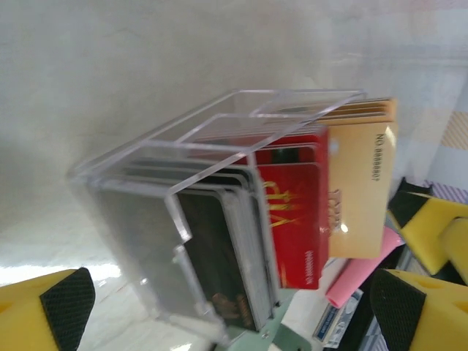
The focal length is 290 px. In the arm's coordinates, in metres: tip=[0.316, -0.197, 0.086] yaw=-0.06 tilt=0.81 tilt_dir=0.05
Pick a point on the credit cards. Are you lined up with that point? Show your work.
Credit cards: at (292, 212)
Spot straight below the gripper: (128, 215)
Gap right in the image ~ 0.049 m
Gap up in the image ~ 0.004 m
Image right, in the arm's axes = (cos(yaw), sin(yaw)) = (cos(-0.06), sin(-0.06)) = (0.998, -0.060)
Image up, in the arm's axes = (-sin(yaw), cos(yaw)) = (0.060, 0.998)
Move = gap right * image right + gap up * image up = 0.049 * (0.998, -0.060) + 0.004 * (0.060, 0.998) = (0.049, 0.001) m
Goal = tip + move = (0.316, -0.197) + (0.049, 0.001) = (0.365, -0.196) m
Distance to move = sqrt(0.049**2 + 0.001**2) = 0.049 m
Lined up (within 0.02 m)? 0.049 >= 0.02, so no
